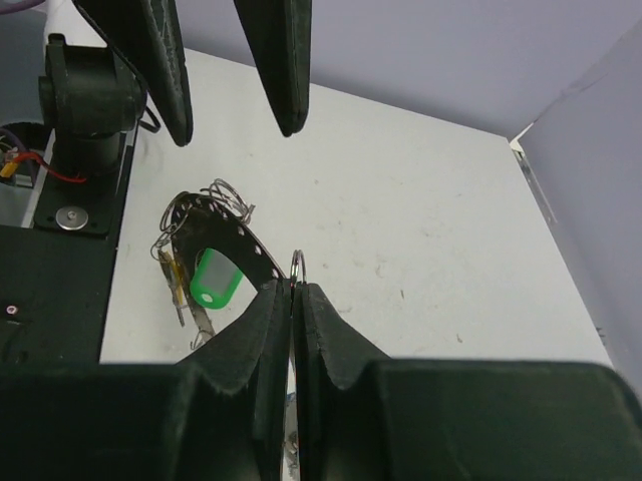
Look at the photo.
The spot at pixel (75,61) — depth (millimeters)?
360
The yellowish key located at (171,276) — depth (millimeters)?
436
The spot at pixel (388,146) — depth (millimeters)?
734
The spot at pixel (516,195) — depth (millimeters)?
814
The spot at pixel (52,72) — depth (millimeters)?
349
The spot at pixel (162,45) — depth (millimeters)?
120
